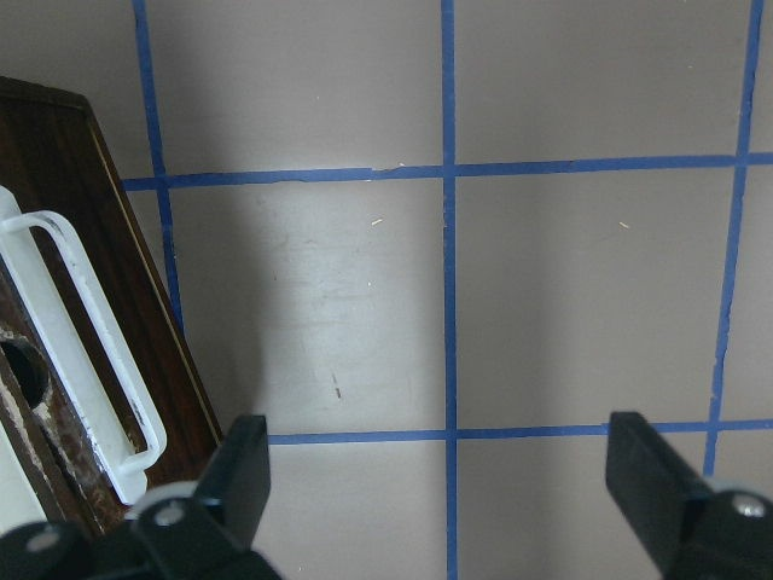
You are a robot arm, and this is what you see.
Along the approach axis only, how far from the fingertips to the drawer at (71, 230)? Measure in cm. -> 16.4 cm
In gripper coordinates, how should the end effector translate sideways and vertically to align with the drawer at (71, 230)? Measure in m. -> 0.197 m left; 0.037 m up
